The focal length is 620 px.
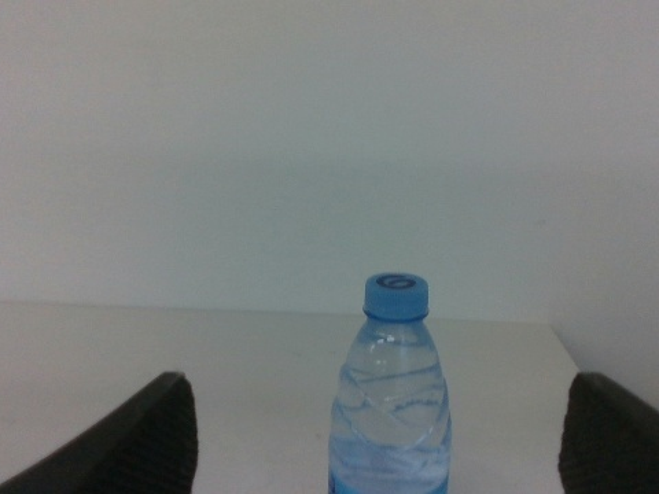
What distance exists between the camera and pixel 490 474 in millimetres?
415

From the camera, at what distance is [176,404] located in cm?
10.7

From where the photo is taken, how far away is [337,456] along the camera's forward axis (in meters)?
0.310

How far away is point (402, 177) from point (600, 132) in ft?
0.618

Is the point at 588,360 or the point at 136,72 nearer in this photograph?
the point at 136,72

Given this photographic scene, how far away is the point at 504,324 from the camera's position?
648mm

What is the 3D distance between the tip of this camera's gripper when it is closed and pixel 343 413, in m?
0.193

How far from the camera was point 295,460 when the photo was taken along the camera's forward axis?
0.427 meters

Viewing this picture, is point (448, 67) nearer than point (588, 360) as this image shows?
Yes

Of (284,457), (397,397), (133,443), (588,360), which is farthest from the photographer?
(588,360)

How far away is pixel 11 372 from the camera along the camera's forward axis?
53.7 centimetres

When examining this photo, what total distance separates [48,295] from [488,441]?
1.585ft

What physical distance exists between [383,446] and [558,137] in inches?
15.65

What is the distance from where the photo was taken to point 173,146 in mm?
610

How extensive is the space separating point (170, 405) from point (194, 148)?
52.9 centimetres

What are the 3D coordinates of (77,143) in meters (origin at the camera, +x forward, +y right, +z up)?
(0.616, -0.247, 0.102)

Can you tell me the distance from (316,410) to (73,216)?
1.103 feet

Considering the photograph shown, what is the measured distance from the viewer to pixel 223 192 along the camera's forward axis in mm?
622

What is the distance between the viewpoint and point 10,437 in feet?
1.473

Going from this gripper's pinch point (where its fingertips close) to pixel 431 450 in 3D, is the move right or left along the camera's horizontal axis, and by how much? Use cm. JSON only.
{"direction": "right", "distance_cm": 4.0}

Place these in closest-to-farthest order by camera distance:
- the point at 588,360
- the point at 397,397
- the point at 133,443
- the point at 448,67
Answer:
the point at 133,443
the point at 397,397
the point at 448,67
the point at 588,360

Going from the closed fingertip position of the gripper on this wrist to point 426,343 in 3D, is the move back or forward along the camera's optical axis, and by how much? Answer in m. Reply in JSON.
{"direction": "forward", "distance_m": 0.188}

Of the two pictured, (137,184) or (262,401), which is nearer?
(262,401)

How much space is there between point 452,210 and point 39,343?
415 mm

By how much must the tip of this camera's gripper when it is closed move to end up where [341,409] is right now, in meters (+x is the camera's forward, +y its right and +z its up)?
(0.190, -0.004, -0.048)

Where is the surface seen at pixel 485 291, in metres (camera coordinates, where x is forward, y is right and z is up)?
(0.640, 0.161, -0.046)

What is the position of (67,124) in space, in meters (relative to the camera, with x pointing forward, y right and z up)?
(0.610, -0.253, 0.119)
